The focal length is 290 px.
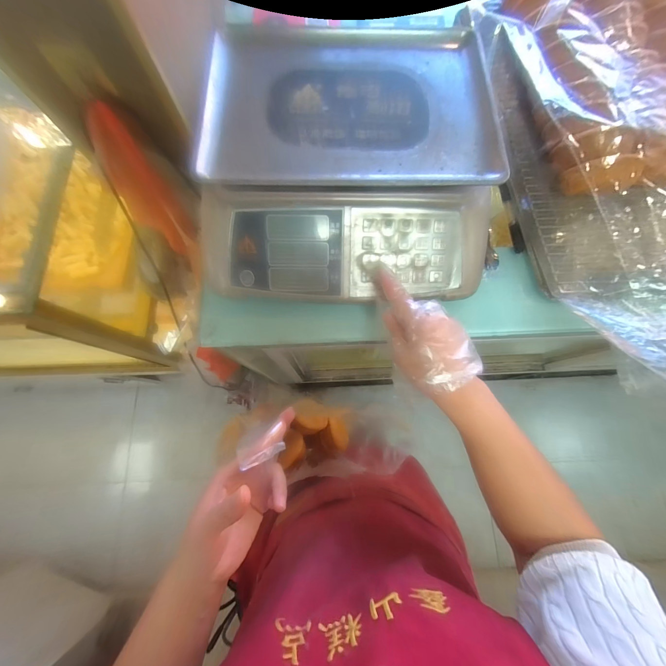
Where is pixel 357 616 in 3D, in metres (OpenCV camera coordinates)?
(0.019, 0.229, 0.232)

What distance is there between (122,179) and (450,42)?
0.49 m

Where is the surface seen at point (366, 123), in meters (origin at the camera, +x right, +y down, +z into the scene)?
(0.039, -0.242, 0.331)

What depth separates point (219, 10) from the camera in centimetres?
49.1

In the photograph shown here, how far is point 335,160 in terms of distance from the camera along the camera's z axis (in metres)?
0.32

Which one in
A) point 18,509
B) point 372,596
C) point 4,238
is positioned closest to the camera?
point 372,596

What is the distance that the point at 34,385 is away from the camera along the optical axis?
1.09m

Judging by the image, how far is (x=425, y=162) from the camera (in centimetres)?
31.7

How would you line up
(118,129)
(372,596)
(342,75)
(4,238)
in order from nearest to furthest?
1. (372,596)
2. (342,75)
3. (118,129)
4. (4,238)

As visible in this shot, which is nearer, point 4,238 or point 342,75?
point 342,75

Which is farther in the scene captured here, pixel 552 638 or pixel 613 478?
pixel 613 478

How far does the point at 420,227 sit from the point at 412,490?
0.45 meters

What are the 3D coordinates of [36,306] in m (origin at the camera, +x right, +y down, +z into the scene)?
(-0.399, -0.035, 0.386)

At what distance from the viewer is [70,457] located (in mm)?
1166

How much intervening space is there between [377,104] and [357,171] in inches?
3.87

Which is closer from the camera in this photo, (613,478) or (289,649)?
(289,649)

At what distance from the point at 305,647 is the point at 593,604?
0.22 metres

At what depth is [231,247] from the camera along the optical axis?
1.107 feet

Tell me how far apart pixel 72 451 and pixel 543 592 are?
5.149ft

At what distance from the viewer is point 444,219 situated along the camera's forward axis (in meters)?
0.33

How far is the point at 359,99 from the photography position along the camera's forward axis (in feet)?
1.12

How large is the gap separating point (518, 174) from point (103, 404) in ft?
5.17

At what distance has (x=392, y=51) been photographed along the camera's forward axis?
0.36 meters
